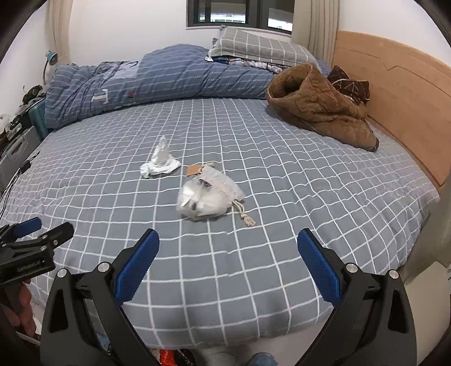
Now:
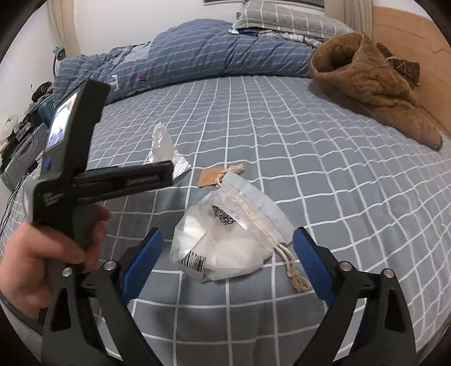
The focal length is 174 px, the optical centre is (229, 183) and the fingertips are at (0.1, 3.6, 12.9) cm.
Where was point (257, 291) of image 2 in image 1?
[225, 226]
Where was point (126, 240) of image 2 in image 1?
[141, 208]
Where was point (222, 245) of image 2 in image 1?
[205, 198]
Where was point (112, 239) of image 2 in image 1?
[129, 209]
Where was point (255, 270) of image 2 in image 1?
[223, 213]
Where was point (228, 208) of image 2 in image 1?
[207, 181]
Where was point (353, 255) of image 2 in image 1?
[282, 211]
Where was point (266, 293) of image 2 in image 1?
[230, 227]
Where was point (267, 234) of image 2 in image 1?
[228, 194]
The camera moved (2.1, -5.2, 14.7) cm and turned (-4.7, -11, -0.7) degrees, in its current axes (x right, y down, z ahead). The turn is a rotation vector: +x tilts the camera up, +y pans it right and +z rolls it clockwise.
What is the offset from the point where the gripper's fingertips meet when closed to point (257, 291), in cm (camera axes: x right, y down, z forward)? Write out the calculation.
Same point in image 1: (225, 226)
Lens distortion: too large to triangulate
Estimated depth: about 13.6 cm
Right of the camera: about 2.6 cm
Down from the camera: about 10.0 cm
Offset = (right, down, depth) - fingertips = (2.6, 10.0, 13.6) - (0.1, 3.6, 12.9) = (2.5, 6.4, 0.7) cm
Is that point where the fingertips would close? no
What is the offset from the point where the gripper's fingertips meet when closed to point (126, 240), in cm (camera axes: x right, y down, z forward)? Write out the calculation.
Same point in image 1: (141, 208)
Lens distortion: too large to triangulate
Estimated depth: about 18.2 cm
Right of the camera: about -12.9 cm
Down from the camera: about 7.2 cm
Offset = (right, down, depth) - fingertips = (-12.9, 7.2, 18.2) - (0.1, 3.6, 12.9) = (-13.0, 3.6, 5.3) cm
Is that point where the fingertips would close? no
